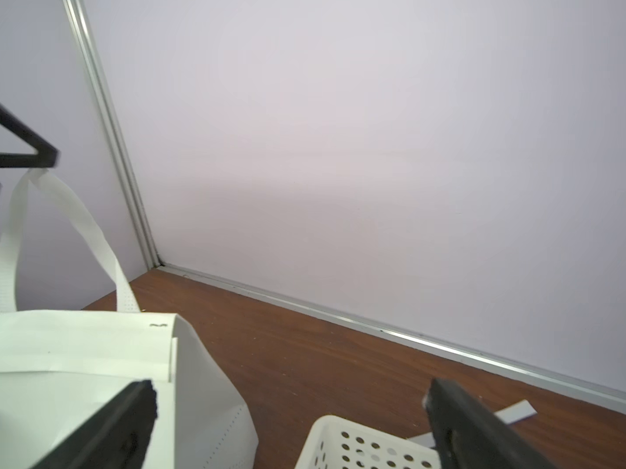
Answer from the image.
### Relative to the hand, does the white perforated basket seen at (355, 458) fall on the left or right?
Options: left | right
right

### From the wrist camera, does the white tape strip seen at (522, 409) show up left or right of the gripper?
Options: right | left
right

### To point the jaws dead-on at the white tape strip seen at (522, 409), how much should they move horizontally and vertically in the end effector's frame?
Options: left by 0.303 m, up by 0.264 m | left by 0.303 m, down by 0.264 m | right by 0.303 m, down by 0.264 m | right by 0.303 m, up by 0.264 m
right by 0.303 m, down by 0.264 m

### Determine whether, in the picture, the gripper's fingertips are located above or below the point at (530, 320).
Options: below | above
below

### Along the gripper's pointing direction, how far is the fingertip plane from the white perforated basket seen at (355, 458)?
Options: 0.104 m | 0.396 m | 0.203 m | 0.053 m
0.104 m

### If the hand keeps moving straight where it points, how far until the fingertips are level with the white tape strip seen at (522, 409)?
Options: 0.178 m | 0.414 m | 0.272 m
0.178 m

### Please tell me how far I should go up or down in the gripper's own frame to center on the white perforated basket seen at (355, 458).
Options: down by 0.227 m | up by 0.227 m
down by 0.227 m

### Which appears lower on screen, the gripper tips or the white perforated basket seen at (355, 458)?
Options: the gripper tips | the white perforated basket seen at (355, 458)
the white perforated basket seen at (355, 458)

